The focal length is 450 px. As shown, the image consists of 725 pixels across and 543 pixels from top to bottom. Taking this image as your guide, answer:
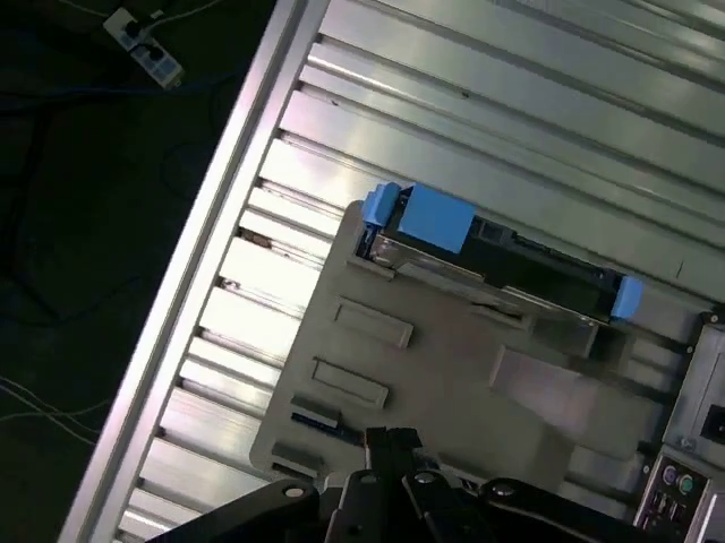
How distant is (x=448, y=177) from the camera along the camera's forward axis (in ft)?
1.108

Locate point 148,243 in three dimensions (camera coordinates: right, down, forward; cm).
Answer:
(-54.2, -8.4, 115.1)

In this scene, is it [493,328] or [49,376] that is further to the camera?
[49,376]

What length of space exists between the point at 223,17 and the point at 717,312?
4.179 ft

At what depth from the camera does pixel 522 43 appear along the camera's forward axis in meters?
0.340

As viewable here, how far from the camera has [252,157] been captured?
33.7 cm

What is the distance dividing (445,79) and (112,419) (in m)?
0.355

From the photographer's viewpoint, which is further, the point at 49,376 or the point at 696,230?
the point at 49,376

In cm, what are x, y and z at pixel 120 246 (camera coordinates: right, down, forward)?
(-61.5, -7.8, 114.9)

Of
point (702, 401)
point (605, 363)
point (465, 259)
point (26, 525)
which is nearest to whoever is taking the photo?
point (465, 259)

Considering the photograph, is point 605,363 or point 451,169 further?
point 451,169

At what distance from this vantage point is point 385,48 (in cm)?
34.1

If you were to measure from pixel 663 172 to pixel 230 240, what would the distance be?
0.331 m

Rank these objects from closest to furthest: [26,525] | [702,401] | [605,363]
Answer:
[605,363]
[702,401]
[26,525]

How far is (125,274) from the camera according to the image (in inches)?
45.24

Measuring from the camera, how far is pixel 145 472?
328 mm

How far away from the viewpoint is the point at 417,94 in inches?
13.40

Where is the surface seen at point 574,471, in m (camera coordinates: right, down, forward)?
(0.159, 0.144, 0.329)

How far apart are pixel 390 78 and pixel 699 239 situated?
265mm

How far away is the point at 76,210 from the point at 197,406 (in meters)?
1.051

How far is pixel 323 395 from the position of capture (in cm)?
32.0

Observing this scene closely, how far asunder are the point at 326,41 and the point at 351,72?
3.3 cm

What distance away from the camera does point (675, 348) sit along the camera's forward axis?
335 mm
